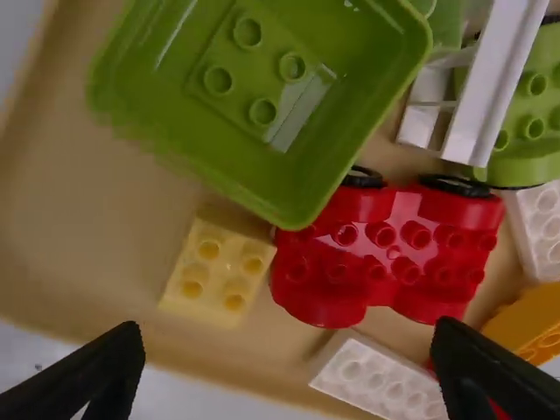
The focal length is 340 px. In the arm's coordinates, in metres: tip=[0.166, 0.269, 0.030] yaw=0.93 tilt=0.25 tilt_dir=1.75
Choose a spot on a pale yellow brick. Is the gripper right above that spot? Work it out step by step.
Pale yellow brick: at (220, 271)
Going straight down, the gripper lands at: (268, 267)
Gap right in the image ≈ -0.020 m
Gap up in the image ≈ 0.000 m
Image right, in the arm's axes = (cos(yaw), sin(yaw)) = (cos(0.93), sin(0.93)) = (0.598, 0.802)
Image up, in the arm's axes = (-sin(yaw), cos(yaw)) = (-0.802, 0.598)
Move = gap right * image right + gap up * image up = -0.020 * (0.598, 0.802) + 0.000 * (-0.802, 0.598) = (-0.012, -0.016) m
New position = tip + move = (0.166, 0.269) + (-0.012, -0.016) = (0.154, 0.253) m
Distance to move = sqrt((-0.012)^2 + (-0.016)^2) = 0.02000 m
Lined up (within 0.02 m)? 0.02000 >= 0.02, so no
